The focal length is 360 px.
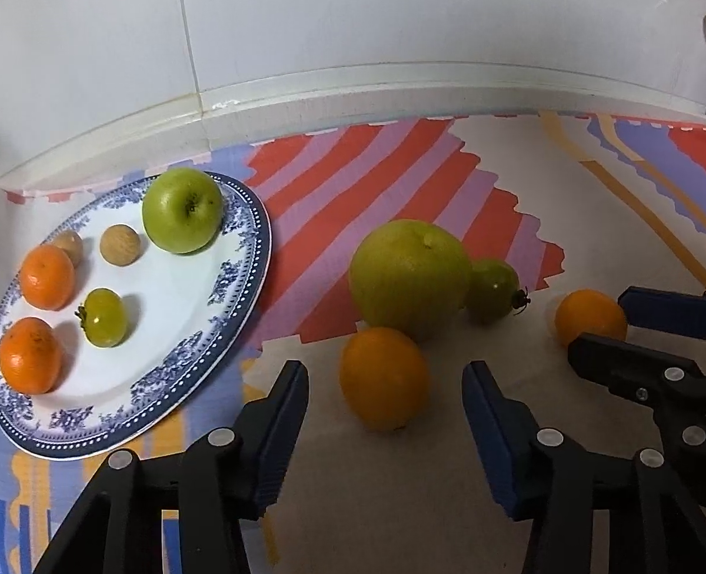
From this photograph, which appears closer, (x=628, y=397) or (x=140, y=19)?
(x=628, y=397)

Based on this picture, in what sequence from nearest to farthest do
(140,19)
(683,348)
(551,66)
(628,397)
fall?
1. (628,397)
2. (683,348)
3. (140,19)
4. (551,66)

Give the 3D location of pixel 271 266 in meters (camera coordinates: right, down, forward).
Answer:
(-0.044, -0.011, 0.193)

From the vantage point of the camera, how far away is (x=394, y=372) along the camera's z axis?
0.387 feet

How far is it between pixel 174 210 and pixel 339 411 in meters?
0.13

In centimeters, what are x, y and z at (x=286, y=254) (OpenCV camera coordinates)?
(-3.7, -1.8, 19.9)

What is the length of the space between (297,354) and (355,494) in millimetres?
65

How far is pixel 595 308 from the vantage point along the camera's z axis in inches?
5.10

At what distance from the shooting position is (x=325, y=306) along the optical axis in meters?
0.17

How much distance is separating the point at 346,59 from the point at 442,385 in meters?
0.26

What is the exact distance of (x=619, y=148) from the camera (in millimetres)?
286

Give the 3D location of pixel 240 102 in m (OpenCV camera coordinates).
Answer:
(-0.096, -0.151, 0.261)

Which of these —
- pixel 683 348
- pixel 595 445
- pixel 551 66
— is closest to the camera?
pixel 595 445

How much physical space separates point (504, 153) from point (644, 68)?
11.11 inches

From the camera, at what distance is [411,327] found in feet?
0.44

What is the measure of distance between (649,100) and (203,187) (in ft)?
1.69

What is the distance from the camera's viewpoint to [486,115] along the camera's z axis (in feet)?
0.96

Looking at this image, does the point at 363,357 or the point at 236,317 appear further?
the point at 236,317

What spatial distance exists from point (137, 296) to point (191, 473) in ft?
0.50

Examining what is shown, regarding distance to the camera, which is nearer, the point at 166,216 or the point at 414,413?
the point at 414,413

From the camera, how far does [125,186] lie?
0.823 ft

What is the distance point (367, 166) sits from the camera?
0.26 metres

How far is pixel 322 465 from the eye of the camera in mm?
122
